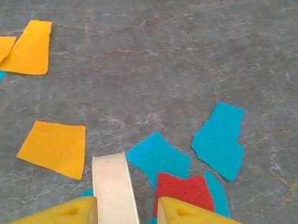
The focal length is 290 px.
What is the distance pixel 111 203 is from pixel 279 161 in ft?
0.614

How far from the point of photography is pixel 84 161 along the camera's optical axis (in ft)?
0.854

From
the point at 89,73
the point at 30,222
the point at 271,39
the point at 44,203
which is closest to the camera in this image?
the point at 30,222

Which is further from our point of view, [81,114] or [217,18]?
[217,18]

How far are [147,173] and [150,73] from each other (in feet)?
0.352

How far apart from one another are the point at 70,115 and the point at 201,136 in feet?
0.422

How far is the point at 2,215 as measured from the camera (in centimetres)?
23.4

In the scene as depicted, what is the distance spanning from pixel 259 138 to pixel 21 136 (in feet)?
0.749

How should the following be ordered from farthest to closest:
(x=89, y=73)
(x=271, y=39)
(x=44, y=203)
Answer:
(x=271, y=39) > (x=89, y=73) > (x=44, y=203)

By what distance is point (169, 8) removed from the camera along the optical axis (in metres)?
0.355

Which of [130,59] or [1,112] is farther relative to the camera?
[130,59]

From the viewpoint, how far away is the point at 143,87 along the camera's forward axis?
0.301 m

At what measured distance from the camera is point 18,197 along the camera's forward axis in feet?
0.792

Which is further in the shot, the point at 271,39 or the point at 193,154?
the point at 271,39

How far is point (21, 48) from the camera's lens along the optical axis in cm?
30.7

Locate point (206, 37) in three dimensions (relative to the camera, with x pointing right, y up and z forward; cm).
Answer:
(6.6, 8.6, 33.8)

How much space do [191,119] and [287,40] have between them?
6.38 inches

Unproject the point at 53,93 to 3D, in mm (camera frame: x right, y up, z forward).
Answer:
(-98, 19, 288)

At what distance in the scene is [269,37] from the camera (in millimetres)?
348

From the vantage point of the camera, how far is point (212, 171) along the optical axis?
26.9 cm

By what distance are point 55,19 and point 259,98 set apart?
24.6 centimetres

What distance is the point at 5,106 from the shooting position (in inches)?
10.88

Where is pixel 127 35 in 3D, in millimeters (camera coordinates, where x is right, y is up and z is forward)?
(-25, 89, 330)
